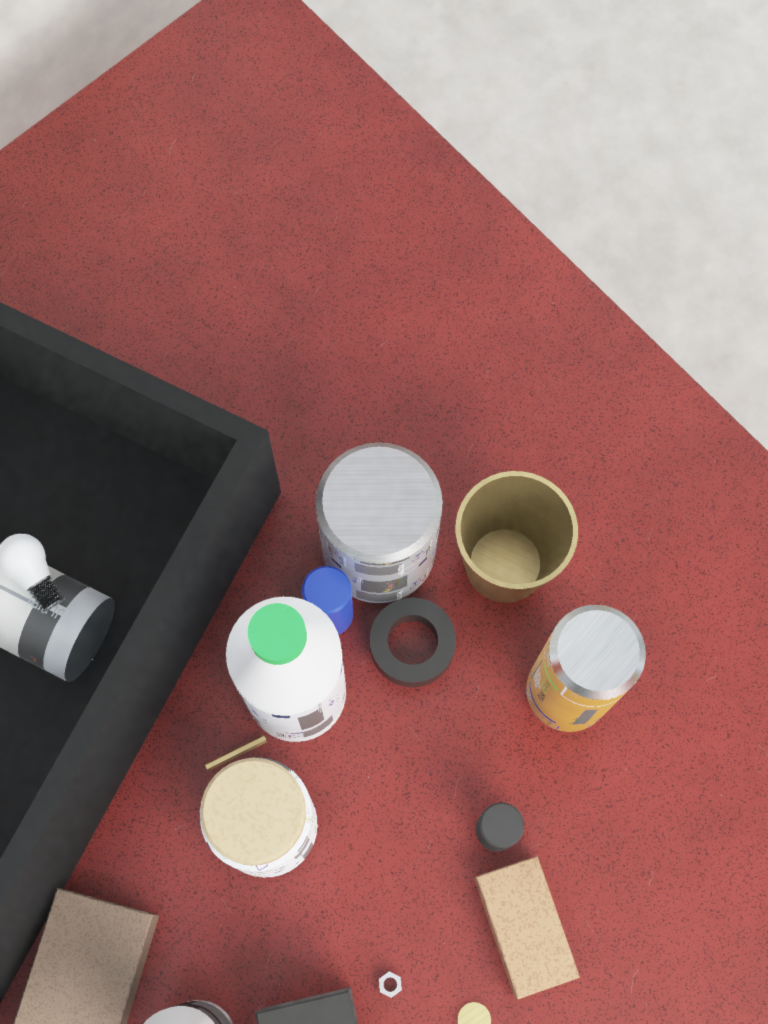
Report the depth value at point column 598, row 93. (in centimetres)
195.3 centimeters.

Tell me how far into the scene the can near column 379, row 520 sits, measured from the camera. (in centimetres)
82.4 centimeters.

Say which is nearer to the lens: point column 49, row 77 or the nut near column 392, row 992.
The nut near column 392, row 992.

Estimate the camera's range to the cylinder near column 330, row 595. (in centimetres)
85.4 centimeters.

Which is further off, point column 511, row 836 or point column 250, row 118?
Point column 250, row 118.

